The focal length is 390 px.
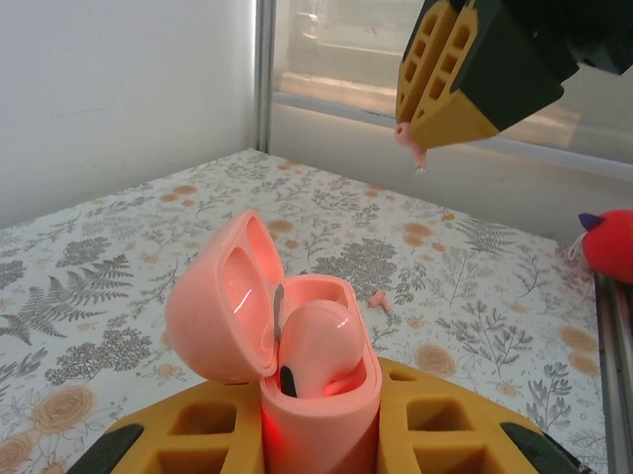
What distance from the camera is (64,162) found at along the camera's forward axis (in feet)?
1.960

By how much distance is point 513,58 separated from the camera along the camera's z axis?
16.6cm

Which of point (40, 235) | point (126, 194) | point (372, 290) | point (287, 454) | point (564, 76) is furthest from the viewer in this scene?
point (126, 194)

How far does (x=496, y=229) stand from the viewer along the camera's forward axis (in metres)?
0.651

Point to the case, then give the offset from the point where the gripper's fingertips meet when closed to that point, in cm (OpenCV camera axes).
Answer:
(317, 405), offset (-0.1, -0.8, -3.2)

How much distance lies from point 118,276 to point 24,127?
0.902 feet

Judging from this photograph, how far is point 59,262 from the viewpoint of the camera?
0.466 m

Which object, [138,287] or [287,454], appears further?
[138,287]

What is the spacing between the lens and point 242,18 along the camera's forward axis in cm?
80.1

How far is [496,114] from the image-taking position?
0.591 feet

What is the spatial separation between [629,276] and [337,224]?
1.305 ft

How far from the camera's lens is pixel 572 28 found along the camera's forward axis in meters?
0.165

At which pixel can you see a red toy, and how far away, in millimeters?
[608,241], 516 millimeters

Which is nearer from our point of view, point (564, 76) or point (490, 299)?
point (564, 76)

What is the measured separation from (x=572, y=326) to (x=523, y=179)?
0.364 m

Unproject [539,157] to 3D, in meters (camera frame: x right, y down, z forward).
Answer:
(0.406, -0.142, 0.689)

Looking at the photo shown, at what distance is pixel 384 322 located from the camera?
1.397ft

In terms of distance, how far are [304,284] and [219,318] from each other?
0.131 feet

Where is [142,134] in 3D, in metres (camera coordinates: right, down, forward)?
(-0.304, -0.184, 0.696)
